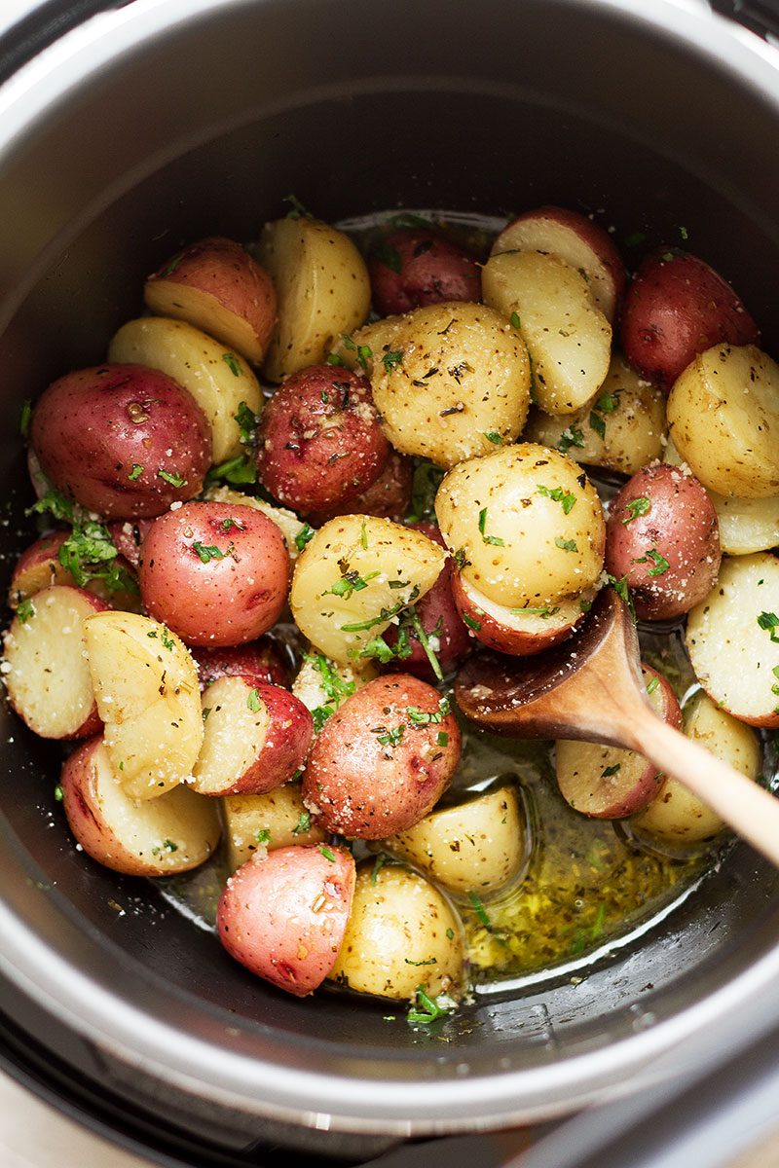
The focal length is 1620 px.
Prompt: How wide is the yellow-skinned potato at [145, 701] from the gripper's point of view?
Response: 2.6 cm.

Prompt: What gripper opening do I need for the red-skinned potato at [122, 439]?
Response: 4.0 cm.

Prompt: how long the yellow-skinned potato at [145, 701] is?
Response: 4.6 cm.

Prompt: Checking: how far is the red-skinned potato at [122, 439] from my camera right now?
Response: 42.0 cm.

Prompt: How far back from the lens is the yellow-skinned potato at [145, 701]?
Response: 40.6 cm.

